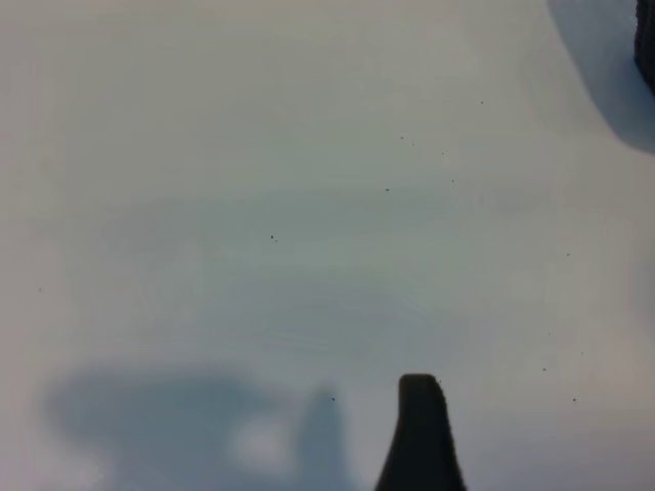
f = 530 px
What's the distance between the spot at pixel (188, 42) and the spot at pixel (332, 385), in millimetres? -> I get 278 millimetres.
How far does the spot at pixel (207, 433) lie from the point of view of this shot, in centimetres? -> Roughly 26.6 centimetres.
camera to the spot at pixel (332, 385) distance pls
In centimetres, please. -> The spot at pixel (332, 385) sits about 27.8 centimetres away.
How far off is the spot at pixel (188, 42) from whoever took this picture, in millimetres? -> 402 millimetres.
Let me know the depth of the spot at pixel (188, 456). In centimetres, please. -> It's roughly 26.1 centimetres from the lens.
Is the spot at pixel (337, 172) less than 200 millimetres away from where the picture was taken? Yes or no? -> no
